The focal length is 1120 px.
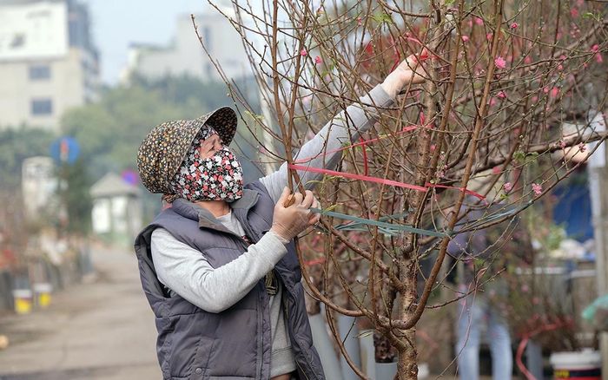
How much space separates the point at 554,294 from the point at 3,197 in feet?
70.2

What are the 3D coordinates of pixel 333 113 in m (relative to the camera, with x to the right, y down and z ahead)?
(0.10, -0.27, 3.98)

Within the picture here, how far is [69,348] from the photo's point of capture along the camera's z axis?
630 inches

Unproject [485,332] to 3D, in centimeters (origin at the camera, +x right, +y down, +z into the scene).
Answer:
(157, 124, 970)

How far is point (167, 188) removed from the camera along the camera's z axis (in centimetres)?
367

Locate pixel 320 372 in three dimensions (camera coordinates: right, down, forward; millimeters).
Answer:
(53, 573, 3512)

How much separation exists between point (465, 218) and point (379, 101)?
2.89ft

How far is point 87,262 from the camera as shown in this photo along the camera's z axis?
38.4 m

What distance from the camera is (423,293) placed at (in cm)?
329

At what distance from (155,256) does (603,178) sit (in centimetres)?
562

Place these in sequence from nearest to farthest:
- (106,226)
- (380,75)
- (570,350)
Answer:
(380,75) → (570,350) → (106,226)

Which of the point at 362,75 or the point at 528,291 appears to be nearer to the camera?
the point at 362,75

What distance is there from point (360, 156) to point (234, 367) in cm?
124

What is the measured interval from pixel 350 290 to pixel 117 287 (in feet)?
98.5

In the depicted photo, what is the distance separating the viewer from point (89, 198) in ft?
132

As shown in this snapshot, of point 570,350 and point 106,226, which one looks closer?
point 570,350

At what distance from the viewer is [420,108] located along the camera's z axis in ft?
12.6

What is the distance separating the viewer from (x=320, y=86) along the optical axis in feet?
14.1

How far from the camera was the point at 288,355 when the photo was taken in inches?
139

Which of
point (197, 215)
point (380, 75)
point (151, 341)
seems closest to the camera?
point (197, 215)

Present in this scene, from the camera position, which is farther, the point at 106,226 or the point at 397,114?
the point at 106,226

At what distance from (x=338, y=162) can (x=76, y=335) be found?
15.0m

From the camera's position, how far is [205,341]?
11.2 feet
